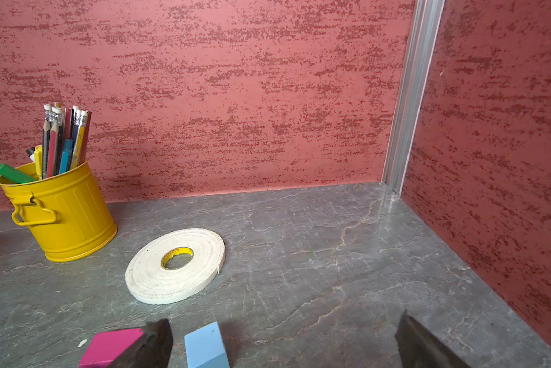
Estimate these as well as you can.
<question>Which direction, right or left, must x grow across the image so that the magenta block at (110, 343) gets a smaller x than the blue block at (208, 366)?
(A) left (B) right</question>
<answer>B</answer>
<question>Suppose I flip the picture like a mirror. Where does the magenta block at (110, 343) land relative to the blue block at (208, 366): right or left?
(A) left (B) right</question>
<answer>B</answer>
